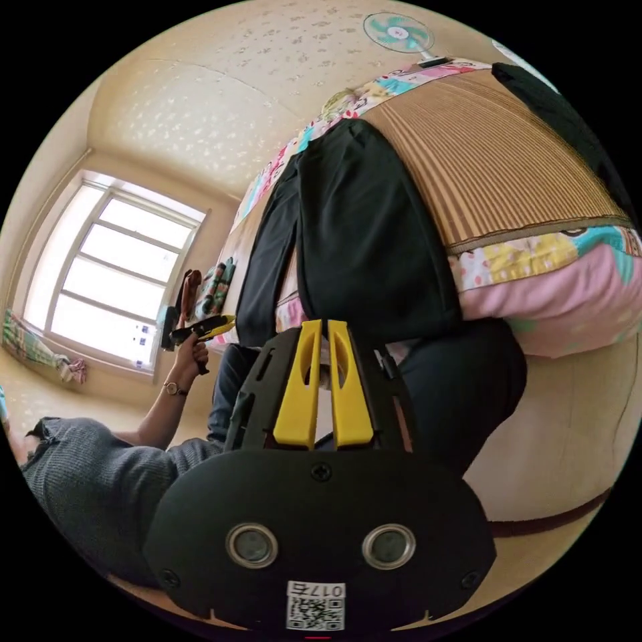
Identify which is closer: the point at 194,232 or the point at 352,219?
the point at 352,219

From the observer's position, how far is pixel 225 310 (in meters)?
0.76

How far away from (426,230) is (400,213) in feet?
0.20

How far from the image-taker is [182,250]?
162.1cm

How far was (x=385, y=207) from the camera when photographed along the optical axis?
0.870 feet

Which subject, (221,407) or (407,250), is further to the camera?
(221,407)

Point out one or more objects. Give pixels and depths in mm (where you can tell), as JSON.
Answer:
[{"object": "window", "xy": [114, 274]}, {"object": "pants", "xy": [368, 227], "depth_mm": 282}, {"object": "mat", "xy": [495, 146]}]

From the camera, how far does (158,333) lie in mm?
1364

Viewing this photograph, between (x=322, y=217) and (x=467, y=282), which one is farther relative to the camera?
(x=322, y=217)

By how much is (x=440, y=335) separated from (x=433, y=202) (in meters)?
0.19

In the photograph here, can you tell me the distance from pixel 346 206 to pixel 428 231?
202mm

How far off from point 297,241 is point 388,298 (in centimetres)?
30.6

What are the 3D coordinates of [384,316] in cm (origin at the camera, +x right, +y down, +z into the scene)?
(8.4, -1.4, 24.5)

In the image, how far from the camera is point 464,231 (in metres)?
0.17

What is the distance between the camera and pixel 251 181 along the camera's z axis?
156.9 cm

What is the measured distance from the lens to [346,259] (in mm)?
295

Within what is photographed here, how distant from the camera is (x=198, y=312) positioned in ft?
2.68

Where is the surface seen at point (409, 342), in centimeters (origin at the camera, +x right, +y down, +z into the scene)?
(13.2, 2.3, 26.4)
